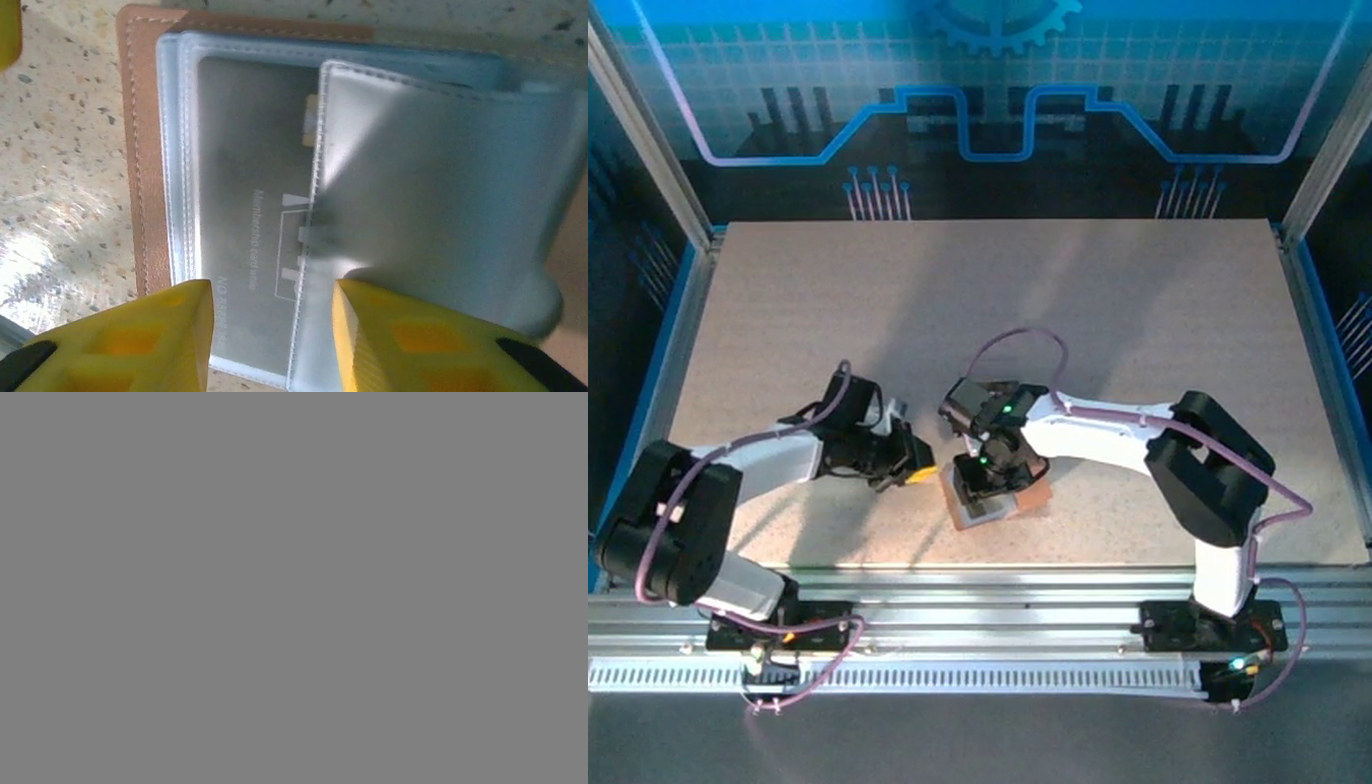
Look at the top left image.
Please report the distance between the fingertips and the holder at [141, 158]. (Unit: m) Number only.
0.052
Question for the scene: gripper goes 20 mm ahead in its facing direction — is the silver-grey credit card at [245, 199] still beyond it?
nope
